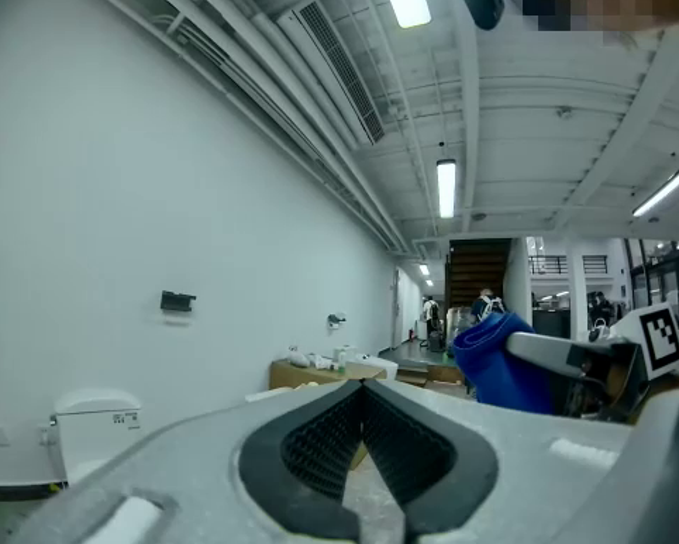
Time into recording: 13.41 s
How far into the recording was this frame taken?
13.41 s
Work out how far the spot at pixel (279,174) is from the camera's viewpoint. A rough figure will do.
About 187 cm.
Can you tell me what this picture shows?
A wide-angle view past a gripper's dark jaws shows a large white-walled indoor space with a toilet on the left, a table of items, a rolled blue item held by another gripper on the right, and people near a staircase in the back.
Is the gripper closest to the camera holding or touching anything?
No, its dark jaws don't appear to be holding anything.
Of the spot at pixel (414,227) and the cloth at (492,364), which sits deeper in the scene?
The spot at pixel (414,227).
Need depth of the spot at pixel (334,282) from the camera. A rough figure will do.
About 267 cm.
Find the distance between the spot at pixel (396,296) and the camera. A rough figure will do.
About 488 cm.
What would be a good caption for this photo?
A gripper's-eye view of a bright, white-walled workspace with a toilet and a rolled blue item.
